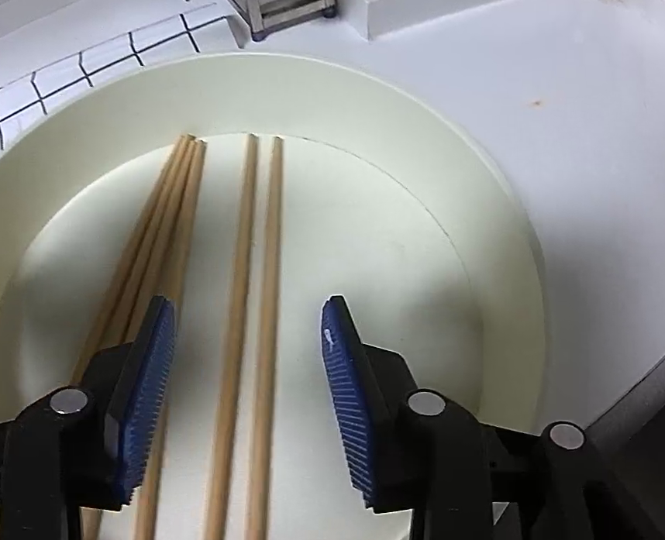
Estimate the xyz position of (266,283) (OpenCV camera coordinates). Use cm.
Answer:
(-3.3, 0.7, 23.7)

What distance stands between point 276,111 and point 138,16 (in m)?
0.267

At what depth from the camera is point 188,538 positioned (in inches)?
7.01

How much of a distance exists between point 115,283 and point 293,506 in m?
0.144

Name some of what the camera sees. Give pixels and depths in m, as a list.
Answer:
- counter (592,93): 0.330 m
- plate (500,217): 0.199 m

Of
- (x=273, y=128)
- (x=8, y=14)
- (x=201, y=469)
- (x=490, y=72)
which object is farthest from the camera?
(x=8, y=14)

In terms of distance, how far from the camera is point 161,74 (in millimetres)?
241

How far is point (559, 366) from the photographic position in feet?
0.770

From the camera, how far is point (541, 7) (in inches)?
15.24

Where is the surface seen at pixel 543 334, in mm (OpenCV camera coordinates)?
(79, 25, 164)

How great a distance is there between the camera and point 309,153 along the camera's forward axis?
0.272m

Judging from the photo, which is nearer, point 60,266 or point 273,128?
point 60,266

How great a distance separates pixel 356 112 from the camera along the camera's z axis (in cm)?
24.6

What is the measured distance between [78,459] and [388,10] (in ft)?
1.244

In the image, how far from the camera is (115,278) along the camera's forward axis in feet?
0.766

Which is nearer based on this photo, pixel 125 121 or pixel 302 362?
pixel 302 362

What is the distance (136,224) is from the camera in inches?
10.00

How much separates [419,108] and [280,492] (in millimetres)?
186
